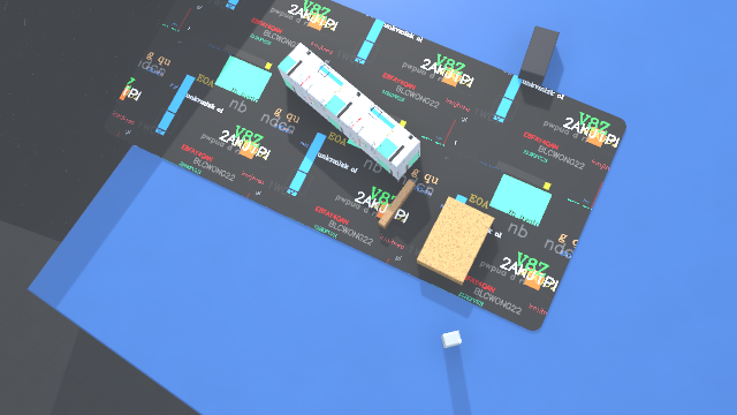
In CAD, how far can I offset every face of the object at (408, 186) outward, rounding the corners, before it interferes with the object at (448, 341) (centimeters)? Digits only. 13.1
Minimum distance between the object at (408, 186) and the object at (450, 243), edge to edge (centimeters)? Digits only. 4.0
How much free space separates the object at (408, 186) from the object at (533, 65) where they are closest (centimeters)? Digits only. 17.3
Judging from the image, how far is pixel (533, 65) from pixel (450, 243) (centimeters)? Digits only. 22.3
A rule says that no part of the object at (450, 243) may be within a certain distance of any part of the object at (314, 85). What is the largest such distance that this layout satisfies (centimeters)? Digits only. 5.7
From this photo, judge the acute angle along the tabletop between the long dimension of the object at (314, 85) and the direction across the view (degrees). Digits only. 42
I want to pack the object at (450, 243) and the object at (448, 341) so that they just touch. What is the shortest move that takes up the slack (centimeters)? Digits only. 5.1
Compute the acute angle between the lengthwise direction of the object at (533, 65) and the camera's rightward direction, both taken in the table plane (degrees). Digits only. 70
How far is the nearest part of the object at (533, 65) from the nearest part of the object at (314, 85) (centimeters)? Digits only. 14.5
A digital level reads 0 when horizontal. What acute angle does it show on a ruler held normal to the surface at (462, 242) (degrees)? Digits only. 90
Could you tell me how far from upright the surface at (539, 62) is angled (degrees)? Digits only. 90
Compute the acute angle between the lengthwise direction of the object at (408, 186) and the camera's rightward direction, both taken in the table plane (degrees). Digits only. 55
